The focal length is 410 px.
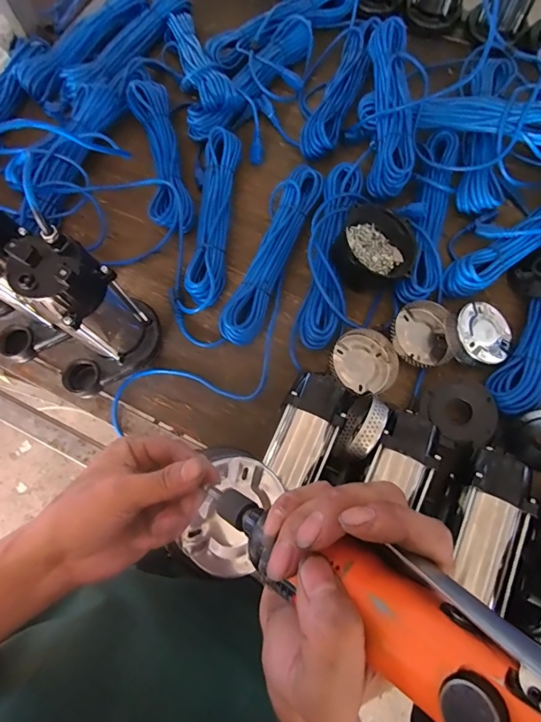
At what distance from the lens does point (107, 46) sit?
894mm

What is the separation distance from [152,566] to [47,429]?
1.070ft

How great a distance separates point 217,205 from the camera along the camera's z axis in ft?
2.428

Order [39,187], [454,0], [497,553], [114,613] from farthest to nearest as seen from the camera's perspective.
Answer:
[454,0]
[39,187]
[497,553]
[114,613]

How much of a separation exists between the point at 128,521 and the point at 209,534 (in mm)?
98

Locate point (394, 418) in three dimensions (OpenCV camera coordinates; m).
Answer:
(0.171, 0.079, 0.565)

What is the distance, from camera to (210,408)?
664 millimetres

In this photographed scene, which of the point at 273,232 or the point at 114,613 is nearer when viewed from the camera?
the point at 114,613

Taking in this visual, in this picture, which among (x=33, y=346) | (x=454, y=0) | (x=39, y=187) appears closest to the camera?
(x=33, y=346)

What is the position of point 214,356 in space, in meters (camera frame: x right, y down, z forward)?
(-0.095, -0.007, 0.693)

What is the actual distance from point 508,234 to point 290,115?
1.639ft

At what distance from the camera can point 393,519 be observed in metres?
0.165

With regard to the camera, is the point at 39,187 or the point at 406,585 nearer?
the point at 406,585

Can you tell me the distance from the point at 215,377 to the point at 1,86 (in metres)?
0.792

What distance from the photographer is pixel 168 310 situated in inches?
28.55

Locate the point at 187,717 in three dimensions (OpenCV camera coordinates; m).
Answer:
(-0.057, 0.244, 0.280)

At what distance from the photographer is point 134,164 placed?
2.818ft

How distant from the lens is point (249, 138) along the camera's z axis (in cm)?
84.2

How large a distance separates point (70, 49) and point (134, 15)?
176 mm

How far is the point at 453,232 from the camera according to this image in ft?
2.466

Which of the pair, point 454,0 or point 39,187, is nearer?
point 39,187

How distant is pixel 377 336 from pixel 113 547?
0.516m

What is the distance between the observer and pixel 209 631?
358 mm
